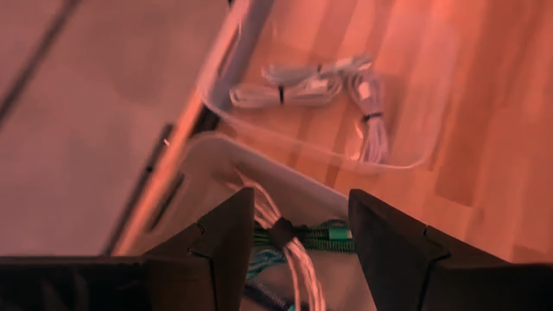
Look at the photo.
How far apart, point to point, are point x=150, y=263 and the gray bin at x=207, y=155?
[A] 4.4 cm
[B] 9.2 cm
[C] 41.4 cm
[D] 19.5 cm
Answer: D
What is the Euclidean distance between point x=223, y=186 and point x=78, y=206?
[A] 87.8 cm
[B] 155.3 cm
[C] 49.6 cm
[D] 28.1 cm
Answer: A
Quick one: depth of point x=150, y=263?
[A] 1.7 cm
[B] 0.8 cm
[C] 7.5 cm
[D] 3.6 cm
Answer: D
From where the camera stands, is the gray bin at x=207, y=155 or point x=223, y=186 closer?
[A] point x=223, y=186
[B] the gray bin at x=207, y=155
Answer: B
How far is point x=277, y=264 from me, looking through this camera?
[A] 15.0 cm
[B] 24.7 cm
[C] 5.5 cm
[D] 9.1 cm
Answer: B
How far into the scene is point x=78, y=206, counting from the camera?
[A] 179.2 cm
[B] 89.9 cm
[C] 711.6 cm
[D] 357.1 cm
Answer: B
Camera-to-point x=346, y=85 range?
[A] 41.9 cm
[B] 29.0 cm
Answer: B
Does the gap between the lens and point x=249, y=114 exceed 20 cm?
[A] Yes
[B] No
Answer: A
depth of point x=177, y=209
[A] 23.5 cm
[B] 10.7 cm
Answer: A
